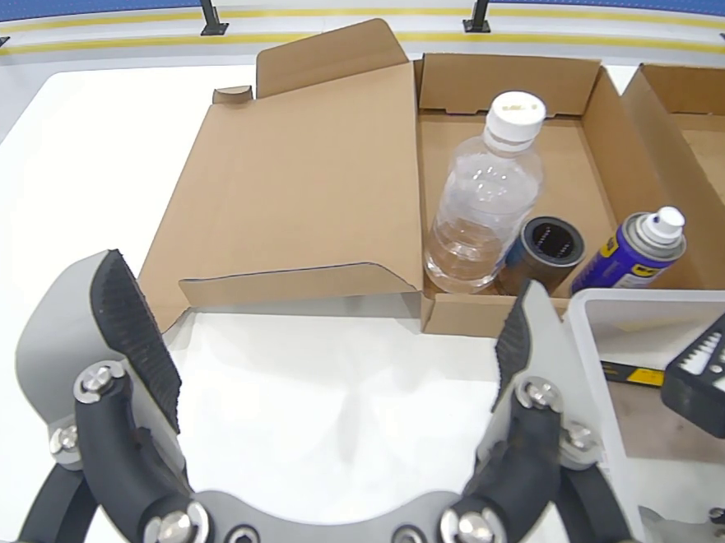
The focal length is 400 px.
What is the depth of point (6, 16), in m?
2.256
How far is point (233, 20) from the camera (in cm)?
223.7
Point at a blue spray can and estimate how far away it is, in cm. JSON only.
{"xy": [634, 253], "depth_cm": 27.9}
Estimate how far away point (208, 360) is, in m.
0.343
